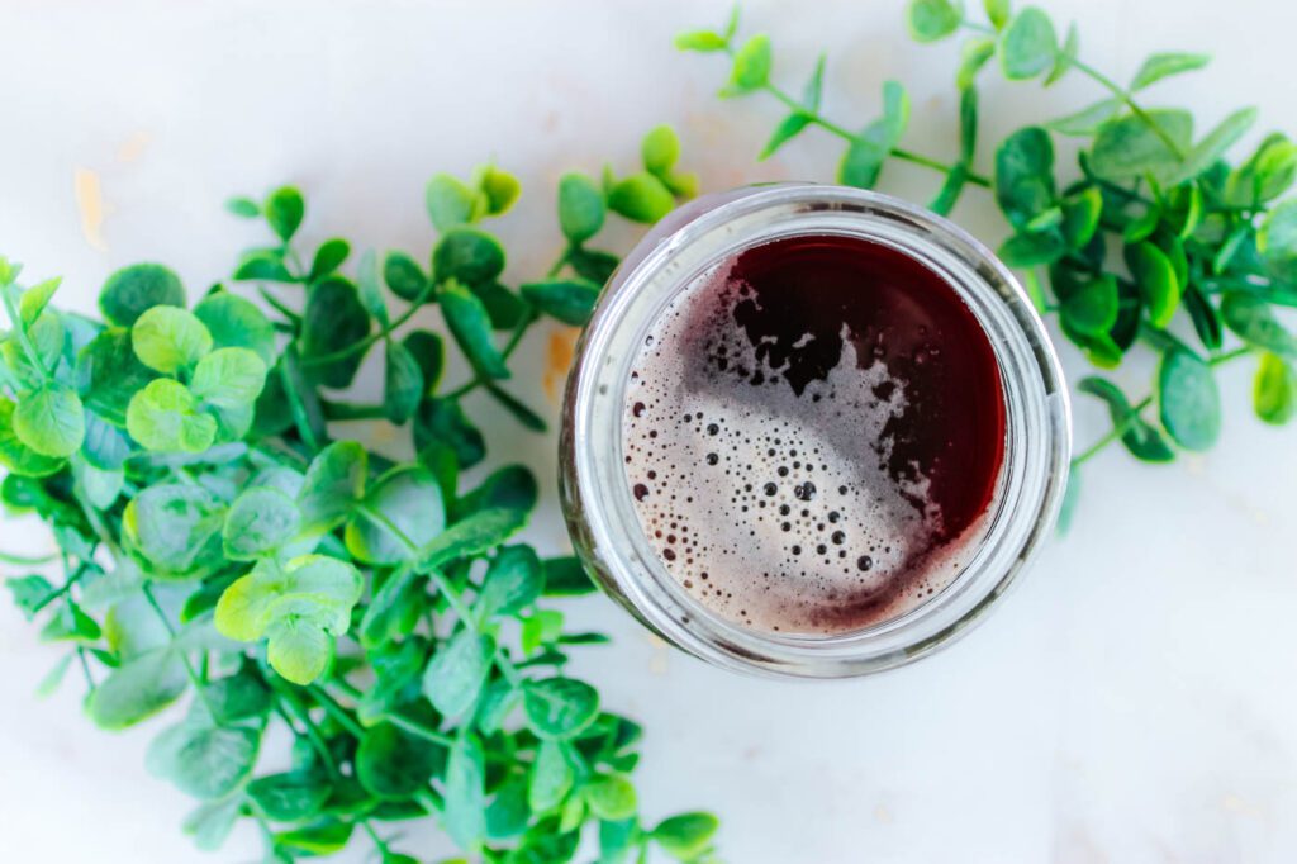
- Teleop here, how wide is the glass mason jar at (623,342) so I can set the jaws? Give it in inches.
= 3.4
- Quick check: width of the dark green leaf at (1188,399)? Give it in inches.
= 0.5
- I need the actual distance from the glass mason jar at (623,342) to the green leaf at (466,793), not the on-screen one. Give it in inches.
= 3.4
- Give me a length estimate for the green leaf at (466,793). Give it in inches.
= 0.8
